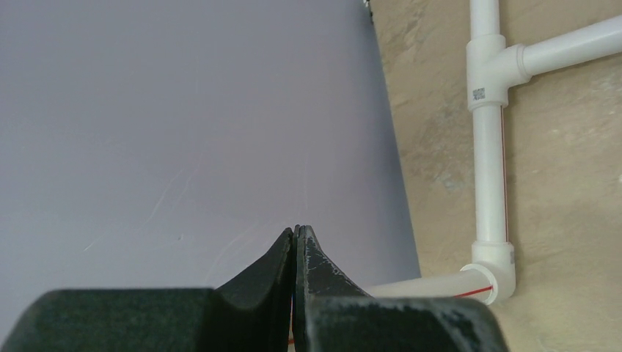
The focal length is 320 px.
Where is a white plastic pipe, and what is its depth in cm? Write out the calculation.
Pixel: (491, 220)
Opposite edges: (487, 105), (492, 241)
Size in the image = sqrt((492 - 487)^2 + (241 - 105)^2) = 136 px
Real size: about 12.3 cm
Depth = focal length * real size / size in the image = 320 * 12.3 / 136 = 28.9 cm
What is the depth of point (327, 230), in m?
0.34
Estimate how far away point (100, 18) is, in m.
0.26
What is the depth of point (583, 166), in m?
0.24
